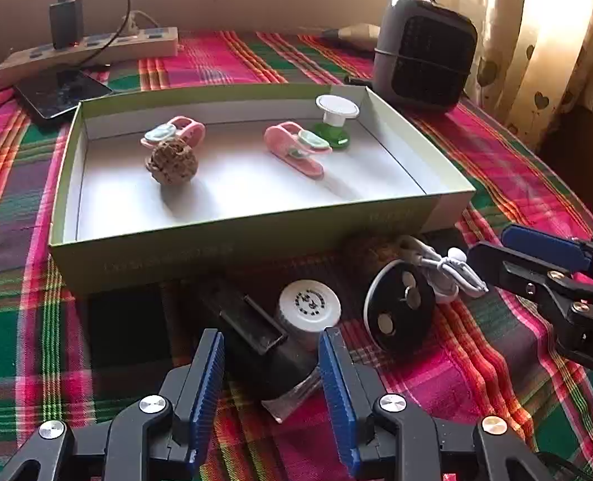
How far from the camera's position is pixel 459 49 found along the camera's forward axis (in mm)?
314

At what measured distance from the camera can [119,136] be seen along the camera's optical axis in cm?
22.9

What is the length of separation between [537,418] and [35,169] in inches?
14.25

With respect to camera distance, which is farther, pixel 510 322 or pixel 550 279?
pixel 510 322

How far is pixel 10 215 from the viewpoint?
0.16 meters

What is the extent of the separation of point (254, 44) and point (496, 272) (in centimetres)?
47.2

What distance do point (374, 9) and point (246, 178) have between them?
1.932 ft

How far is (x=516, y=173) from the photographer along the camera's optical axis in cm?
33.2

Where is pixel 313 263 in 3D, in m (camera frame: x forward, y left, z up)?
(0.183, -0.009, -0.012)

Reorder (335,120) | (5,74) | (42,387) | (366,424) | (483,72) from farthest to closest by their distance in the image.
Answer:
1. (483,72)
2. (5,74)
3. (335,120)
4. (42,387)
5. (366,424)

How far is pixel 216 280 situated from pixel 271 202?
0.07 m

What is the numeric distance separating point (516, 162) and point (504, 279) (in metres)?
0.30

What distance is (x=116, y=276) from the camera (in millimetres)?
139

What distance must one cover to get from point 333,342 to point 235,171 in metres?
0.15

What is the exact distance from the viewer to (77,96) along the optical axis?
256 mm

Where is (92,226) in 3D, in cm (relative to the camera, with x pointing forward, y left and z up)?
(16.8, 11.3, 0.9)

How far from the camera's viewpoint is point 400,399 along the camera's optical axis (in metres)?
0.08

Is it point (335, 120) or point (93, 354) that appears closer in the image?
point (93, 354)

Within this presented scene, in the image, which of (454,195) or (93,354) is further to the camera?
(454,195)

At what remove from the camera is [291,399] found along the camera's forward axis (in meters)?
0.12

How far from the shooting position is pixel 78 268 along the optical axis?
127 mm

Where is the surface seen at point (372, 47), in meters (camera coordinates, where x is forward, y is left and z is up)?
(0.501, -0.131, 0.321)

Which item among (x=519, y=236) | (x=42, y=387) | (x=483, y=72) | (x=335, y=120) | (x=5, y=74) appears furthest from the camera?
(x=483, y=72)
